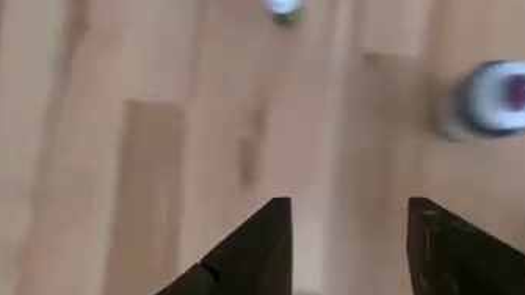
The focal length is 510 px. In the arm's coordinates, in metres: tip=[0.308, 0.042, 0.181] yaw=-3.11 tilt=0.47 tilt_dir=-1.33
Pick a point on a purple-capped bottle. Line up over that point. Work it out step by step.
Purple-capped bottle: at (497, 96)
Where the gripper would land: (359, 195)
Offset right in the image ≈ 0.055 m
Offset up in the image ≈ 0.041 m
Image right, in the arm's axes = (cos(yaw), sin(yaw)) = (cos(-3.11), sin(-3.11)) = (-1.000, -0.032)
Image up, in the arm's axes = (-sin(yaw), cos(yaw)) = (0.032, -1.000)
Move = offset right × image right + offset up × image up = 0.055 × (-1.000, -0.032) + 0.041 × (0.032, -1.000) = (-0.054, -0.043) m
Target = tip + move = (0.308, 0.042) + (-0.054, -0.043) = (0.254, -0.001) m
Length of the move = √((-0.054)² + (-0.043)²) = 0.069 m
Lined up to begin with (within 0.02 m)? 0.069 ≥ 0.02, so no
